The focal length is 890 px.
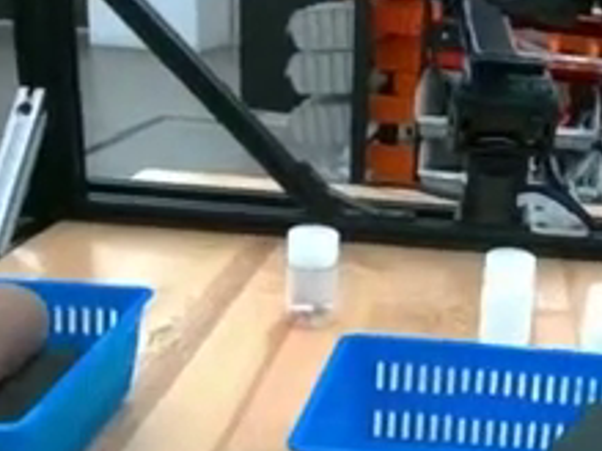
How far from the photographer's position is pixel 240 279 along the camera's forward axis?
0.68 m

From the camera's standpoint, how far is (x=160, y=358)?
1.807ft

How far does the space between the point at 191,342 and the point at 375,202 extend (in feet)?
0.90

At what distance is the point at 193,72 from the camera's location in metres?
0.75

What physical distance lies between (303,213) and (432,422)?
14.26 inches

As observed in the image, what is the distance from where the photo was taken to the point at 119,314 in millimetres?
497

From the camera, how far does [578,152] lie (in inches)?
91.91

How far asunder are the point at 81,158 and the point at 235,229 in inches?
5.32

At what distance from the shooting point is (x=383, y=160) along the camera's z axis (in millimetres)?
2927

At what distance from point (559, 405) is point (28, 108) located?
1.656 ft

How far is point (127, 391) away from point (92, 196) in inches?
12.98

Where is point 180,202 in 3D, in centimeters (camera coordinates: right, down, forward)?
(-9.5, -1.8, 80.3)

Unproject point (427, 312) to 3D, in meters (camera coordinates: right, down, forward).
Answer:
(0.087, 0.060, 0.617)

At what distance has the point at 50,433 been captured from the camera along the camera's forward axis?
1.301ft

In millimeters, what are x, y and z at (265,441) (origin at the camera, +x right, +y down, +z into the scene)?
(-16, 107, 456)

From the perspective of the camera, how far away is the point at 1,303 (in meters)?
0.45

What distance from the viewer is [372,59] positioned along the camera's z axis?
2.85 m
